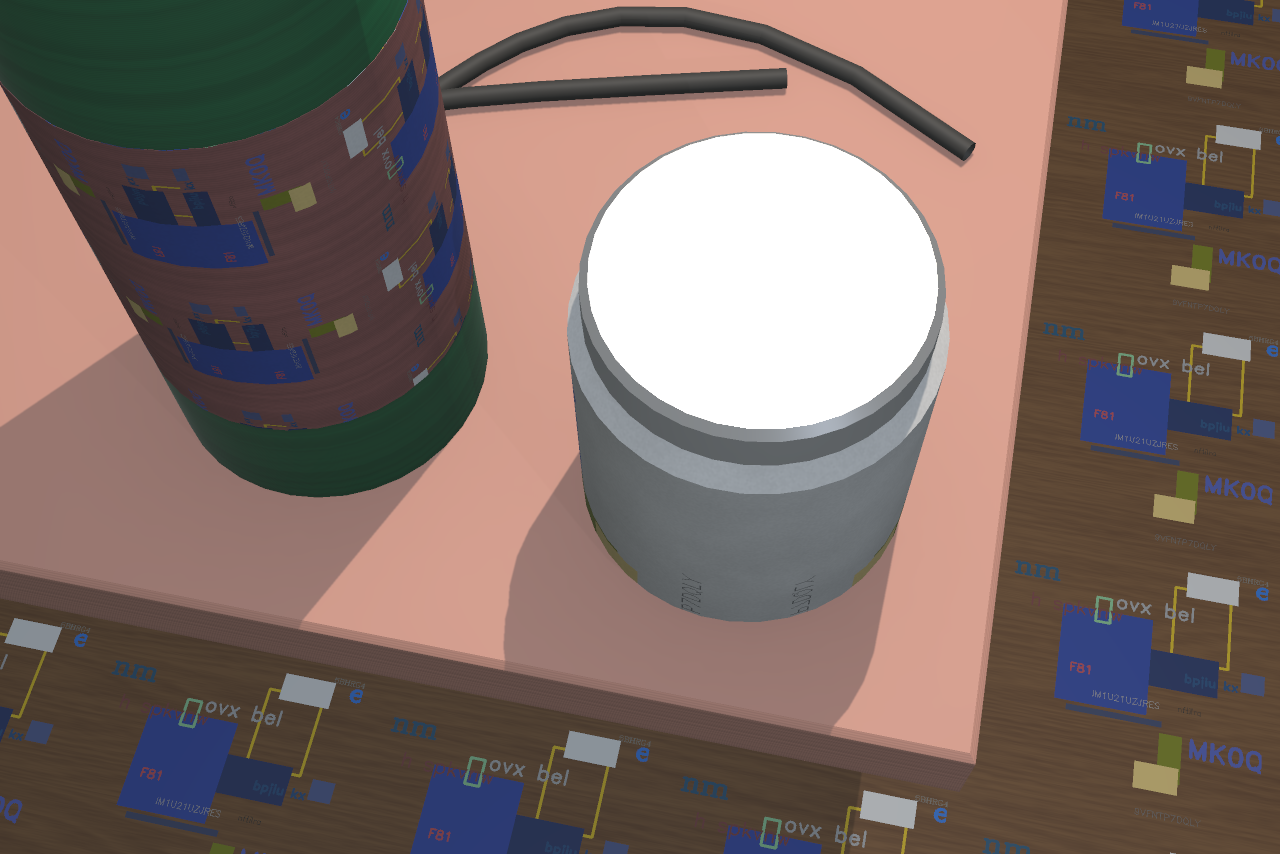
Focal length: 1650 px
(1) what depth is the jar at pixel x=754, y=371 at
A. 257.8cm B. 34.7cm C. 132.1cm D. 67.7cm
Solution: B. 34.7cm
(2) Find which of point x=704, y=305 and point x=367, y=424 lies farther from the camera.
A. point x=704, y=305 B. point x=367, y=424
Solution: B. point x=367, y=424
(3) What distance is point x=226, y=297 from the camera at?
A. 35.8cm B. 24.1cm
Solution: A. 35.8cm
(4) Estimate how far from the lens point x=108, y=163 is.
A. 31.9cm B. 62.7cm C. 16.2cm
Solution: A. 31.9cm
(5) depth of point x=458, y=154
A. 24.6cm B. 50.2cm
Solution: B. 50.2cm
